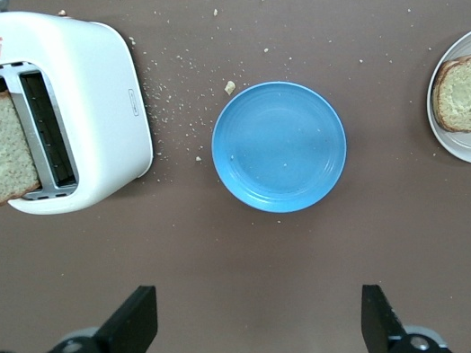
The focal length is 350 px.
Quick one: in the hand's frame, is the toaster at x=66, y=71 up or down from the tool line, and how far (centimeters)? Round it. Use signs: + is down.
-14
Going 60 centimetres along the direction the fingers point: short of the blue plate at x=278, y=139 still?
Nope.
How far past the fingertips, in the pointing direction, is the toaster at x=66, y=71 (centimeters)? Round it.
21
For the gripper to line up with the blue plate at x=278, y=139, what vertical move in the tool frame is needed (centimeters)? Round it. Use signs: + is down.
-6
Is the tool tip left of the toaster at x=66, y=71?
Nope.
